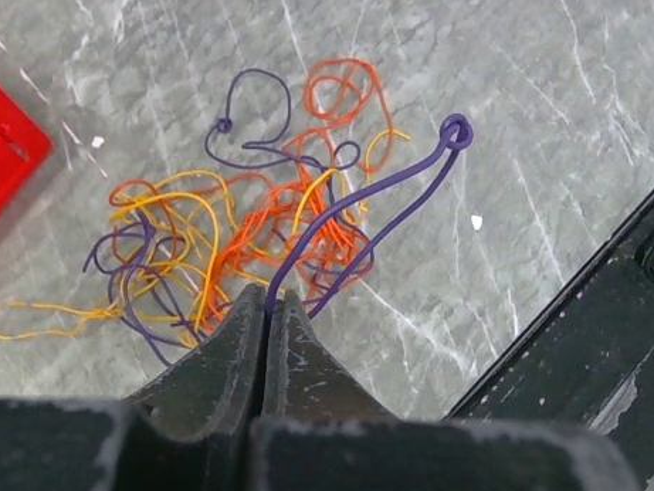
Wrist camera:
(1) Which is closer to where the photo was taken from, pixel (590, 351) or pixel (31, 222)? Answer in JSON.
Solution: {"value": "pixel (31, 222)"}
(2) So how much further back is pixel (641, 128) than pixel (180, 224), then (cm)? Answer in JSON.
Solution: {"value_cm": 12.6}
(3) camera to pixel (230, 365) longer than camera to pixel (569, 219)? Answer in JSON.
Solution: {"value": false}
